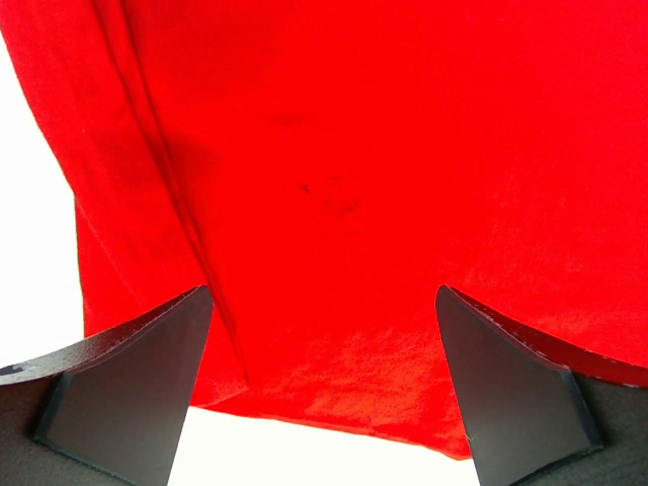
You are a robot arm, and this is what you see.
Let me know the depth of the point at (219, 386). 8.1 in.
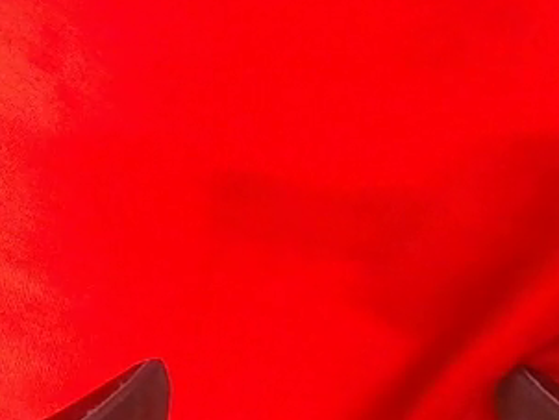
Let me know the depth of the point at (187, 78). 5.8 in.
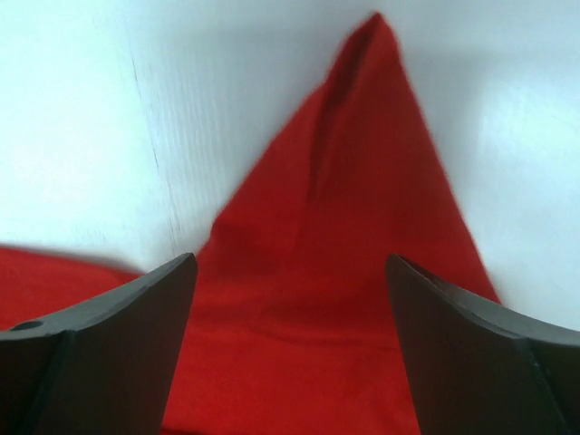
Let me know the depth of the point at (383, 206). 6.2 in.
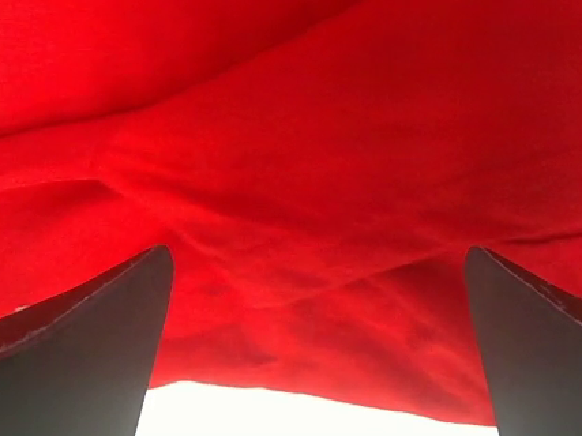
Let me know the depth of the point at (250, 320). 8.8 in.
